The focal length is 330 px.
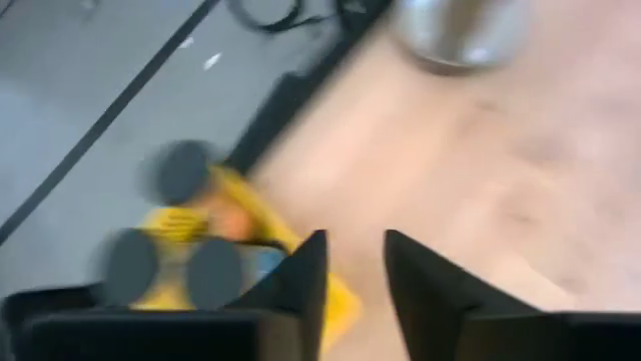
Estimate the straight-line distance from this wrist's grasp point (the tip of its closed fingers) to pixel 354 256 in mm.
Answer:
158

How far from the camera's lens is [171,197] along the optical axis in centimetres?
21.0

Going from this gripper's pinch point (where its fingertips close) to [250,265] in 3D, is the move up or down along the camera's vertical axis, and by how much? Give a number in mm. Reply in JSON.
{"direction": "down", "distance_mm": 25}

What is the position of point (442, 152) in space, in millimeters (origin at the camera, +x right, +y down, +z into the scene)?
(98, -25, 265)

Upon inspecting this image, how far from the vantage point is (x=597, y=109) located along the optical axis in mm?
248

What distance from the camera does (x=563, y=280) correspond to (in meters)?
0.228

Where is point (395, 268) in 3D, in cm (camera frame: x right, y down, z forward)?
(2.0, 2.4, 9.2)

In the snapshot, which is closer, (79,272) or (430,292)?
(430,292)

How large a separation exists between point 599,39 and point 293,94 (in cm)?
25.3

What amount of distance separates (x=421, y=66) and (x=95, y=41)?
1.805m

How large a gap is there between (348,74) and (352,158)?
0.265 feet

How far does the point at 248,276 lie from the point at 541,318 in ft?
0.503

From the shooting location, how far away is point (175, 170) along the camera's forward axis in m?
0.215

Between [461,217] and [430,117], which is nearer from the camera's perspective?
[461,217]

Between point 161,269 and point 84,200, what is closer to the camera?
point 161,269

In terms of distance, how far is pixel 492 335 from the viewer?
0.159 feet

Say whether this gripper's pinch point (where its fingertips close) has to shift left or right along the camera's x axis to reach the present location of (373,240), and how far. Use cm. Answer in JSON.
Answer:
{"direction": "right", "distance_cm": 3.0}

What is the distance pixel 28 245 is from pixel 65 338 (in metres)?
1.838

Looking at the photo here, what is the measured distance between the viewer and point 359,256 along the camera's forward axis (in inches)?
10.26

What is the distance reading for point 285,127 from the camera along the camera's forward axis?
29.3cm

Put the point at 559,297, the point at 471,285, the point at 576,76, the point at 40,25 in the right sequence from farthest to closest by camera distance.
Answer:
1. the point at 40,25
2. the point at 576,76
3. the point at 559,297
4. the point at 471,285

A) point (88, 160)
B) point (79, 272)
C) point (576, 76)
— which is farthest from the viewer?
point (88, 160)

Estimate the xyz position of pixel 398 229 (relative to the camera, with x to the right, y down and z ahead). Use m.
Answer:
(0.060, 0.036, 0.259)

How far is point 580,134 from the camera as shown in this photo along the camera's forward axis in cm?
24.7

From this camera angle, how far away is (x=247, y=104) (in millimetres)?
1289

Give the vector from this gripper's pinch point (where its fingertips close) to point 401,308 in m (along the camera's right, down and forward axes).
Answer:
(0.011, 0.015, -0.022)

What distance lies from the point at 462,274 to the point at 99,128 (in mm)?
1707
